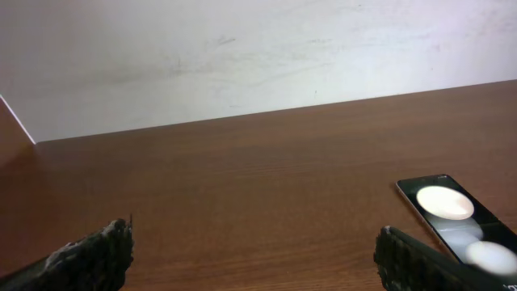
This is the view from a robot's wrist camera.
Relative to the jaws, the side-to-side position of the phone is 0.228m right.
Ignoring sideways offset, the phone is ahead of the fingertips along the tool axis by 0.132m.
